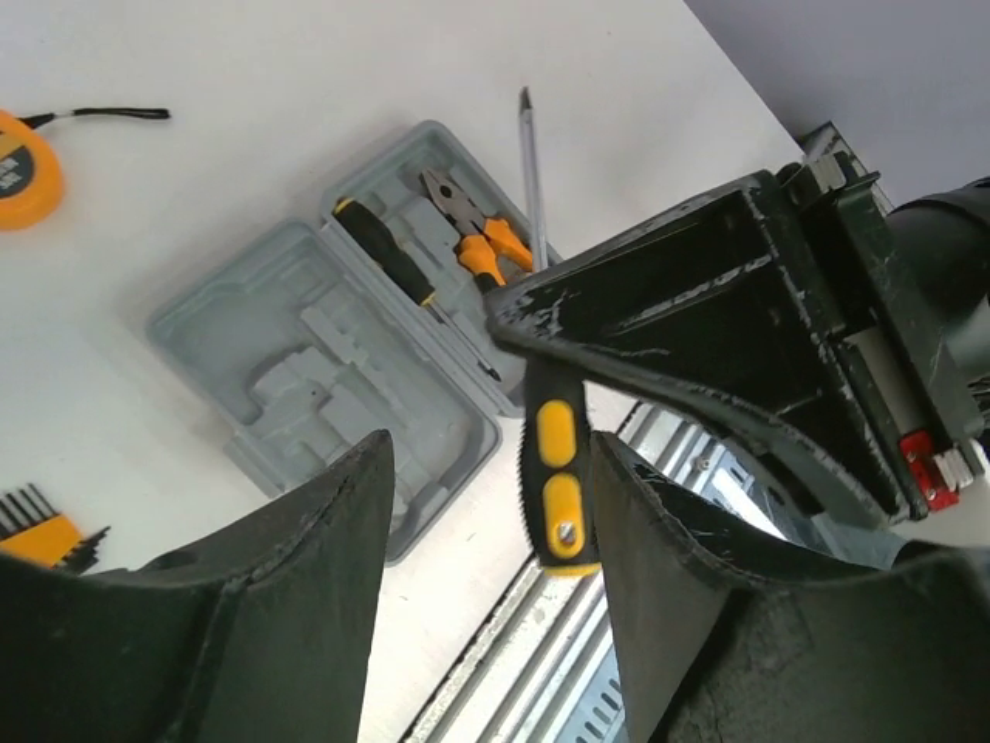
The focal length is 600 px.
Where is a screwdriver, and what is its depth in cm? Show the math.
Pixel: (356, 217)
Endpoints: (340, 200), (500, 375)
Size in pixels = √((500 - 340)² + (375 - 200)²) = 237 px
True size ≈ 15.8 cm
Distance = focal length × true size / size in pixels = 600 × 15.8 / 237 = 40.0 cm
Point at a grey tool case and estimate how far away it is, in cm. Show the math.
Pixel: (311, 352)
Endpoints: (294, 222), (474, 473)
Size in pixels = √((474 - 294)² + (473 - 222)²) = 309 px
True size ≈ 20.0 cm
Distance = focal length × true size / size in pixels = 600 × 20.0 / 309 = 38.8 cm
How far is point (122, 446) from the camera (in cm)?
33.1
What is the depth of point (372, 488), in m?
0.124
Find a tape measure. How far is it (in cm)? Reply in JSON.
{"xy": [33, 184], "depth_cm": 32.1}
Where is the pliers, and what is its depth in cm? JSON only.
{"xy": [489, 239], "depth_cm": 43.5}
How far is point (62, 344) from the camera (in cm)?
32.9
